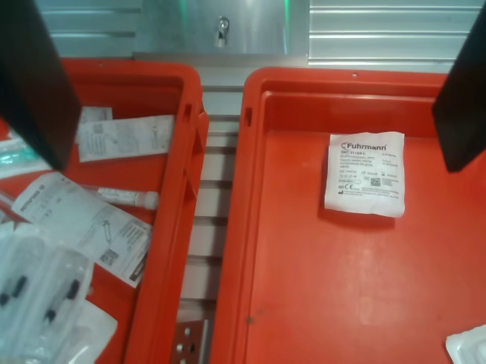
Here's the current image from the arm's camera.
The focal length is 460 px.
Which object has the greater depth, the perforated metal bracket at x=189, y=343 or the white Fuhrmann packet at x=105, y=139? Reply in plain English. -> Of the pair the perforated metal bracket at x=189, y=343 and the white Fuhrmann packet at x=105, y=139, the one farther out is the white Fuhrmann packet.
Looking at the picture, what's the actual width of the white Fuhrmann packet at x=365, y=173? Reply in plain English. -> A grasp on the white Fuhrmann packet at x=365, y=173 requires a jaw opening of about 0.068 metres.
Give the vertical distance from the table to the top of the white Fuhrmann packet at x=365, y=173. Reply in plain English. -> The top of the white Fuhrmann packet at x=365, y=173 is 0.032 metres above the table.
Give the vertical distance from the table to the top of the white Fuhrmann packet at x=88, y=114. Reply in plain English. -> The top of the white Fuhrmann packet at x=88, y=114 is 0.024 metres above the table.
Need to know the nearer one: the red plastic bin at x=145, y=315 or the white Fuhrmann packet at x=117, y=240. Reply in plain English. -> Of the red plastic bin at x=145, y=315 and the white Fuhrmann packet at x=117, y=240, the one in front from the camera's view is the red plastic bin.
